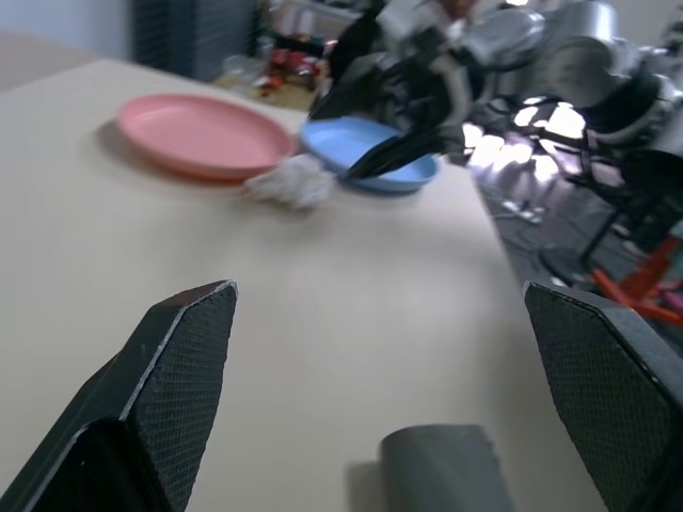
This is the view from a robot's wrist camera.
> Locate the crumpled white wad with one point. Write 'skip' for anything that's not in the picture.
(290, 180)
